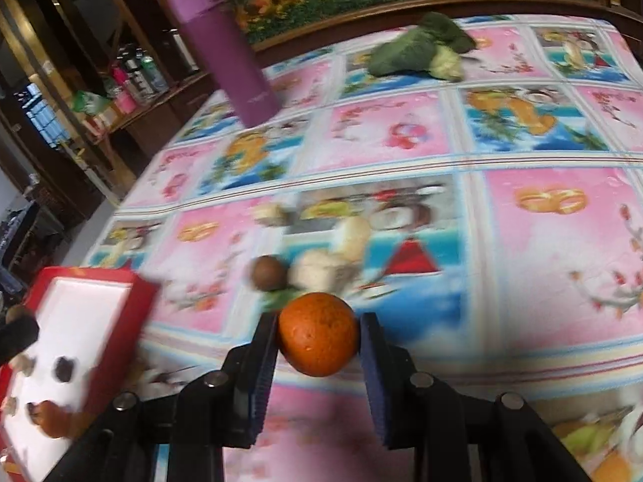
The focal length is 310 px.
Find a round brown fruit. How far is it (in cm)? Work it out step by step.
Pixel: (268, 271)
Opposite edges: (269, 255), (269, 291)
Size in the image = 291 - 255 = 36 px
Actual size ≈ 2.2 cm
Depth = focal length * actual size / size in the image = 310 * 2.2 / 36 = 18.9 cm
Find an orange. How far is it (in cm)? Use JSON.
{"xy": [318, 328], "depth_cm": 10.7}
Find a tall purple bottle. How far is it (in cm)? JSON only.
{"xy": [199, 3], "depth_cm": 25.1}
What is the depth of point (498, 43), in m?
0.29
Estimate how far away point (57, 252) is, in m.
2.88
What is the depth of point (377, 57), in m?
0.33
